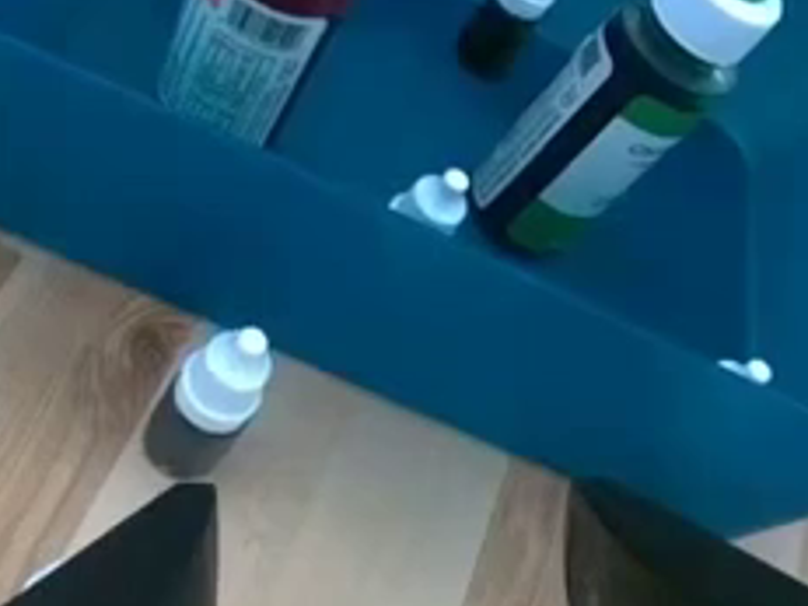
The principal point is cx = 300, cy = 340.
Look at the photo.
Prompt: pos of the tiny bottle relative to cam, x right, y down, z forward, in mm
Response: (-17, 11, 236)

